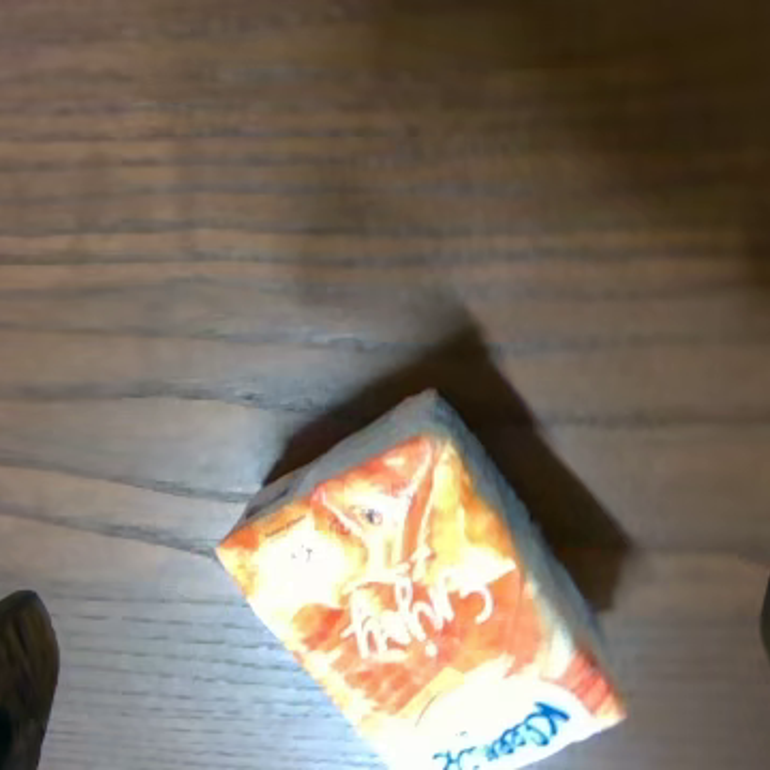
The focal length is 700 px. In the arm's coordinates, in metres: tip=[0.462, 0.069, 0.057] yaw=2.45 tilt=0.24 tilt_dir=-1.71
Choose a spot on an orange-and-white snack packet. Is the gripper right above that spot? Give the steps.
Orange-and-white snack packet: pixel (392, 567)
Where the gripper would land: (413, 529)
Error right in the image ≈ -0.004 m
Error up in the image ≈ -0.007 m
Image right, in the arm's axes = (cos(yaw), sin(yaw)) = (cos(2.45), sin(2.45)) = (-0.770, 0.638)
Image up, in the arm's axes = (-sin(yaw), cos(yaw)) = (-0.638, -0.770)
Move = error right × image right + error up × image up = -0.004 × (-0.770, 0.638) + (-0.007) × (-0.638, -0.770) = (0.008, 0.003) m
Goal = tip + move = (0.462, 0.069) + (0.008, 0.003) = (0.470, 0.072) m
Length of the move = √(0.008² + 0.003²) = 0.009 m
Lined up (within 0.02 m)? 0.009 < 0.02, so yes
